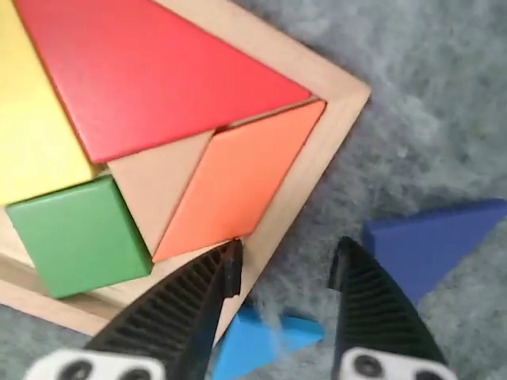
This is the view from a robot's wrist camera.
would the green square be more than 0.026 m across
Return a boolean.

true

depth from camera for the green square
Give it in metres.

0.120 m

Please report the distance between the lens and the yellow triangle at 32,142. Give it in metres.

0.111 m

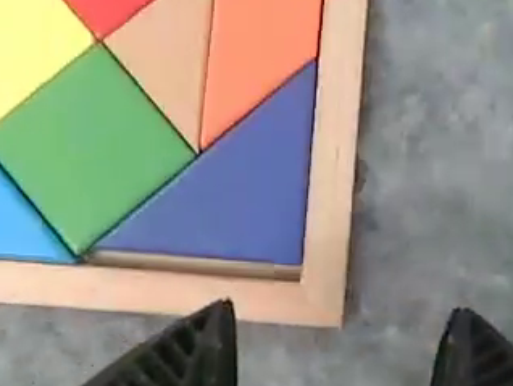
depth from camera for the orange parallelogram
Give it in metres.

0.172 m

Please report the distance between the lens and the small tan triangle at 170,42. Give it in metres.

0.171 m

